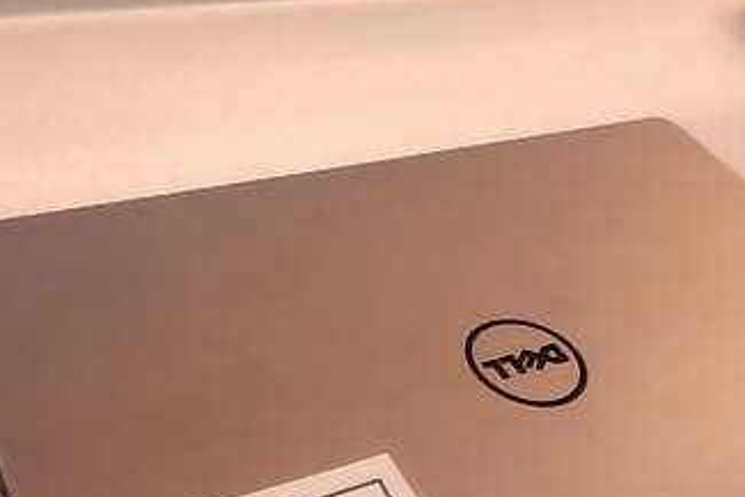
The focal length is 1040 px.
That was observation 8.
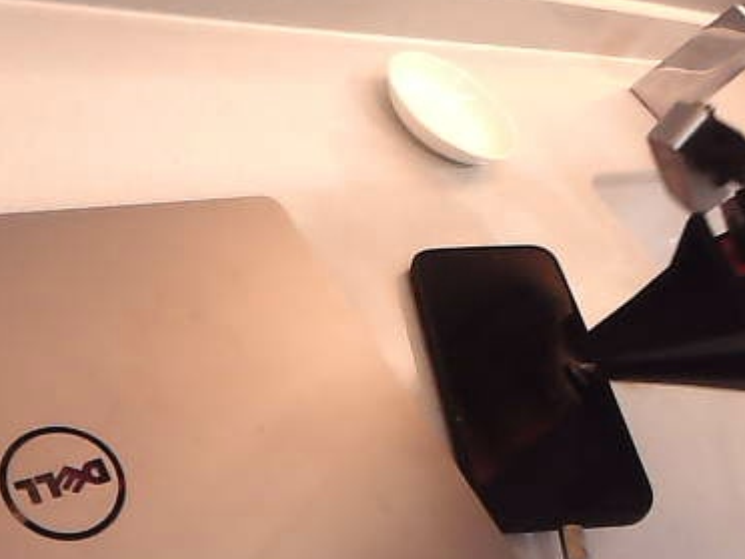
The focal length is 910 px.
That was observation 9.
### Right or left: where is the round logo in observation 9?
left

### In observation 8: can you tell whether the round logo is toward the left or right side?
right

